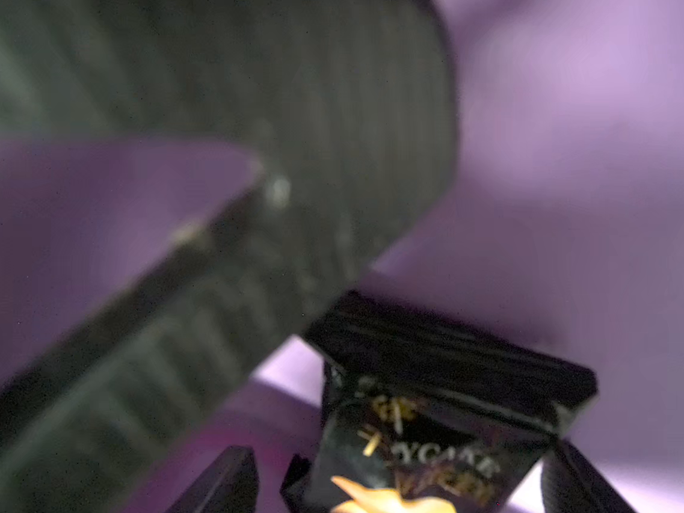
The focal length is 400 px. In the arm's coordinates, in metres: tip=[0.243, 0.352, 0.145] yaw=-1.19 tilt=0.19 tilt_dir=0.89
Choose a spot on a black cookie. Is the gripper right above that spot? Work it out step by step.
Black cookie: at (431, 491)
Going straight down, the gripper lands at: (402, 479)
Error right in the image ≈ 0.006 m
Error up in the image ≈ -0.003 m
Image right, in the arm's axes = (cos(yaw), sin(yaw)) = (cos(-1.19), sin(-1.19)) = (0.372, -0.928)
Image up, in the arm's axes = (-sin(yaw), cos(yaw)) = (0.928, 0.372)
Move = error right × image right + error up × image up = 0.006 × (0.372, -0.928) + (-0.003) × (0.928, 0.372) = (-0.001, -0.007) m
Goal = tip + move = (0.243, 0.352) + (-0.001, -0.007) = (0.242, 0.345) m
Distance to move = √((-0.001)² + (-0.007)²) = 0.007 m
Lined up (within 0.02 m)? 0.007 < 0.02, so yes
